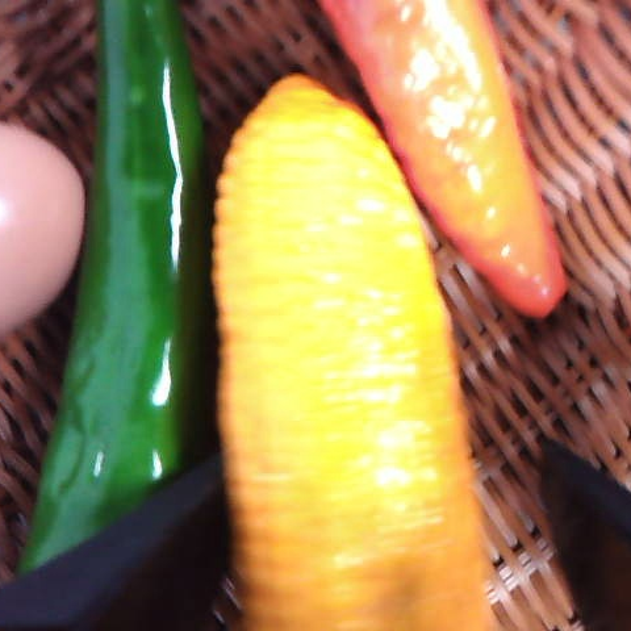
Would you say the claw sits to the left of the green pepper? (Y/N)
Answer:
N
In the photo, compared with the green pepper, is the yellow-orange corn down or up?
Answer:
down
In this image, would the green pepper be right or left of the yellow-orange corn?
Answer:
left
